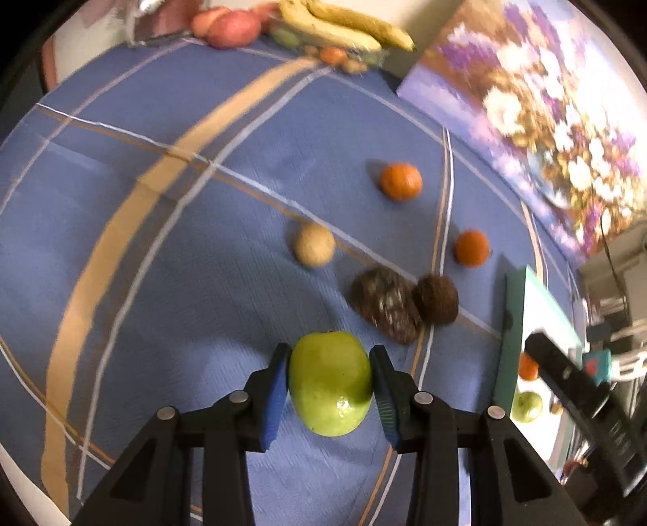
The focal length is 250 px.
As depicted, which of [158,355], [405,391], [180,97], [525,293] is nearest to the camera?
[405,391]

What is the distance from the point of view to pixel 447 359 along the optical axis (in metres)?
0.176

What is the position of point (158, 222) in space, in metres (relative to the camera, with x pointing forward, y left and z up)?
(0.129, 0.108, 0.040)

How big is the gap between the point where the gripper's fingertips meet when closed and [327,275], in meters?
0.050

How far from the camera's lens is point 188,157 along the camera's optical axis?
147 millimetres

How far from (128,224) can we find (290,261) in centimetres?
11.5

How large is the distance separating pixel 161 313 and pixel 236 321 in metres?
0.045

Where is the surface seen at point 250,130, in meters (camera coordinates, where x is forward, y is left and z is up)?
(0.172, 0.064, 0.129)

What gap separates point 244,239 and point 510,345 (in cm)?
25.2

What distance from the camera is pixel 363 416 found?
0.102m

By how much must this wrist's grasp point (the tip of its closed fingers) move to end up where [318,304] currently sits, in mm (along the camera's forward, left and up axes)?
(21, 5, 22)

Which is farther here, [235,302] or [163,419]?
[235,302]

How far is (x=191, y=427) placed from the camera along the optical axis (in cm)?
6.1

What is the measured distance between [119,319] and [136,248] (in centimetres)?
4.5

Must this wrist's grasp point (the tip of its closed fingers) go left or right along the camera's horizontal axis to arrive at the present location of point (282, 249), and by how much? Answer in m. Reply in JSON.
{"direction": "left", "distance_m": 0.028}

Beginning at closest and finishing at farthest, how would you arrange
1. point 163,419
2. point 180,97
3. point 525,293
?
point 163,419
point 180,97
point 525,293

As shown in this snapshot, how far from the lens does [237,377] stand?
0.124m

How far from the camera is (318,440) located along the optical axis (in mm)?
127

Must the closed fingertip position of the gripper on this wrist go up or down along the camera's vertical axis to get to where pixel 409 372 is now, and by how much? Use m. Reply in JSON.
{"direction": "down", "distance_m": 0.028}

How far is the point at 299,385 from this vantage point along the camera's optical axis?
0.324ft

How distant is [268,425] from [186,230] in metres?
0.124

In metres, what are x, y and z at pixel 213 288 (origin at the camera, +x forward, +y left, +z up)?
(0.132, 0.065, -0.003)

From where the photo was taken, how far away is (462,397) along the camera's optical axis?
17.2 centimetres

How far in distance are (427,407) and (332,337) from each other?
52 millimetres

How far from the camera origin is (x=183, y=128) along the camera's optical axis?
0.496 feet

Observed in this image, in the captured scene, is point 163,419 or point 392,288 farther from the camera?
point 392,288

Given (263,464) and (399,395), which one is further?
(263,464)
